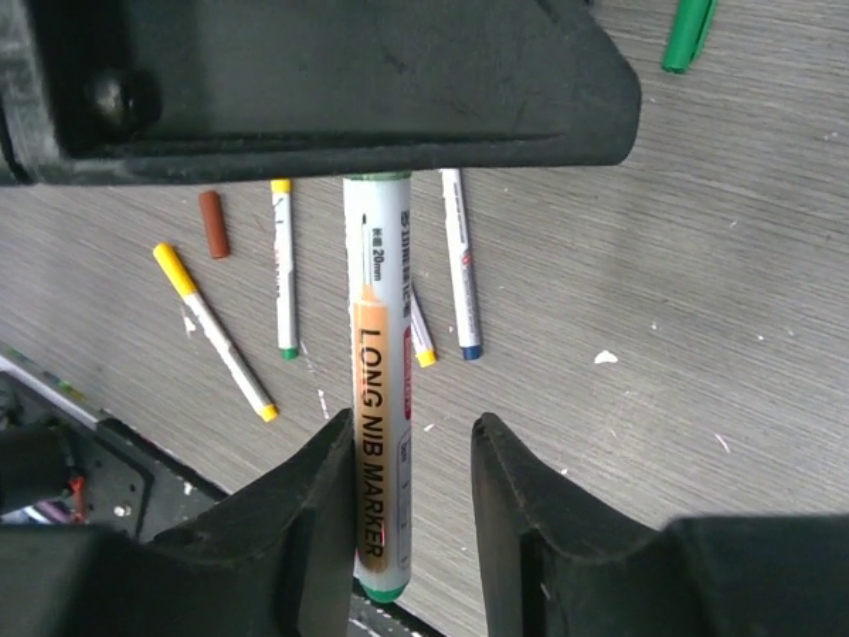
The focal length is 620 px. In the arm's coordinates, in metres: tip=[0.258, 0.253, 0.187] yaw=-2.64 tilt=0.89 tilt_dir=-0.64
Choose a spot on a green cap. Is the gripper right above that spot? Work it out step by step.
Green cap: pixel (688, 39)
Where the gripper would land: (580, 356)
Offset right in the picture ≈ 0.047 m
Offset up in the picture ≈ 0.138 m
Picture right, in the arm's axes = (cos(yaw), sin(yaw)) = (cos(-2.64), sin(-2.64)) = (-0.877, -0.481)
Picture up, in the arm's axes = (-sin(yaw), cos(yaw)) = (0.481, -0.877)
Move = offset right × picture right + offset up × picture up = 0.047 × (-0.877, -0.481) + 0.138 × (0.481, -0.877) = (0.025, -0.144) m
Target = tip + move = (0.258, 0.253) + (0.025, -0.144) = (0.283, 0.109) m
Length of the move = √(0.025² + (-0.144)²) = 0.146 m
Lined up (within 0.02 m)? 0.146 ≥ 0.02, so no
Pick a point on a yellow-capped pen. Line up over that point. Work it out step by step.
Yellow-capped pen: pixel (166, 254)
Where the gripper would land: (580, 356)
Offset right in the picture ≈ -0.273 m
Offset up in the picture ≈ 0.058 m
Picture right, in the arm's axes = (cos(yaw), sin(yaw)) = (cos(-2.64), sin(-2.64)) = (-0.877, -0.481)
Picture up, in the arm's axes = (-sin(yaw), cos(yaw)) = (0.481, -0.877)
Move = offset right × picture right + offset up × picture up = -0.273 × (-0.877, -0.481) + 0.058 × (0.481, -0.877) = (0.267, 0.080) m
Target = tip + move = (0.258, 0.253) + (0.267, 0.080) = (0.525, 0.333) m
Length of the move = √(0.267² + 0.080²) = 0.279 m
Lined up already (within 0.02 m)? 0.279 ≥ 0.02, so no
